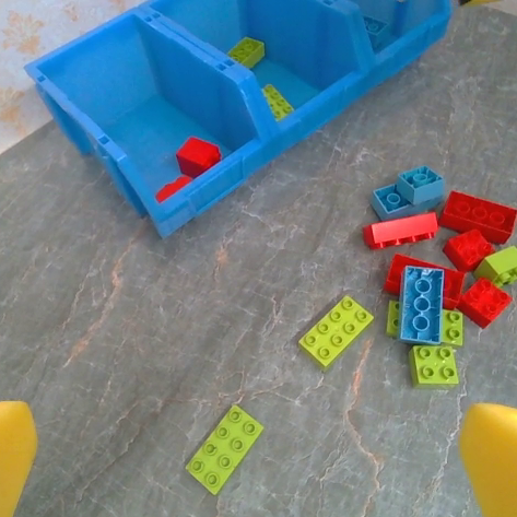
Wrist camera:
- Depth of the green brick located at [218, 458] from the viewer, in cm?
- Roughly 34.2 centimetres.
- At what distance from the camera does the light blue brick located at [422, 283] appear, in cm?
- Roughly 37.2 centimetres.
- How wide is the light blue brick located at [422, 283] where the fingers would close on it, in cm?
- Roughly 3.2 centimetres.
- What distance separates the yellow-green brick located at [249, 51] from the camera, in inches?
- Roughly 23.2 inches.
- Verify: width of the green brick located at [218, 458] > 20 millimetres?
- Yep.
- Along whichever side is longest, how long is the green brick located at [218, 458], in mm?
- Roughly 64 millimetres.
